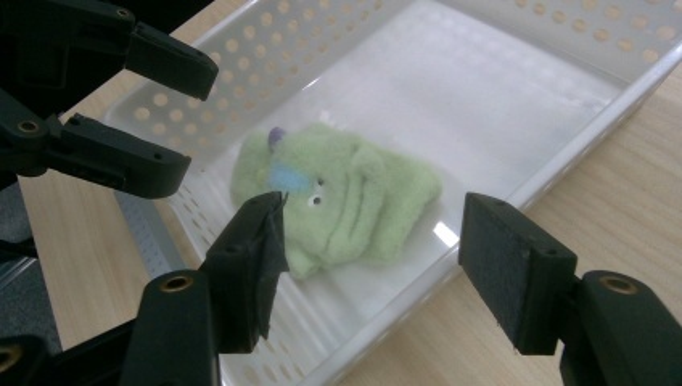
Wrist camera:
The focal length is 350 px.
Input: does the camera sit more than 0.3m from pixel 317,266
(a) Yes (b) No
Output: b
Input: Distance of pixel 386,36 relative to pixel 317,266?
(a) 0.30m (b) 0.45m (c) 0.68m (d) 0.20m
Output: d
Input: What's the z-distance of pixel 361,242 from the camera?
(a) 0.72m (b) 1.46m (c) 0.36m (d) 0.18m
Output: d
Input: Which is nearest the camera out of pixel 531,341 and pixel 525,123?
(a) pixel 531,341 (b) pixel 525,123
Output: a
